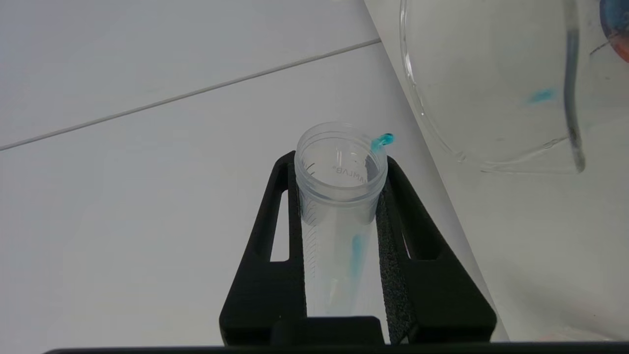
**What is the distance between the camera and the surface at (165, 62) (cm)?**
Approximately 41 centimetres

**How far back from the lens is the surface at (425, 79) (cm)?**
Approximately 36 centimetres

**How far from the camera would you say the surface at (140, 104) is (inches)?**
Approximately 15 inches

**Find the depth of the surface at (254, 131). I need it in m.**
Approximately 0.39 metres

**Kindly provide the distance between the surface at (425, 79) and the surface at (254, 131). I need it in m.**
Approximately 0.21 metres

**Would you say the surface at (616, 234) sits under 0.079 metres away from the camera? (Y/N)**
N

